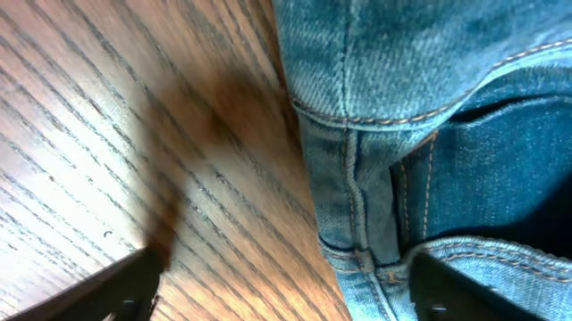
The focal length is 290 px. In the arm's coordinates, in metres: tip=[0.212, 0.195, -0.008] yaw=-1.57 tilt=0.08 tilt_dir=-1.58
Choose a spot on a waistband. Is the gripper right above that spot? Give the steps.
Waistband: pixel (375, 254)
Where the gripper would land: (283, 253)
Error right in the image ≈ 0.028 m
Error up in the image ≈ 0.008 m
Image right, in the arm's axes = (cos(yaw), sin(yaw)) = (cos(-1.57), sin(-1.57)) = (0.001, -1.000)
Image up, in the arm's axes = (-sin(yaw), cos(yaw)) = (1.000, 0.001)
Move = error right × image right + error up × image up = 0.028 × (0.001, -1.000) + 0.008 × (1.000, 0.001) = (0.008, -0.028) m
Goal = tip + move = (0.212, 0.195) + (0.008, -0.028) = (0.220, 0.167) m
Distance to move = √(0.008² + (-0.028)²) = 0.029 m
Lined up (within 0.02 m)? 0.029 ≥ 0.02, so no
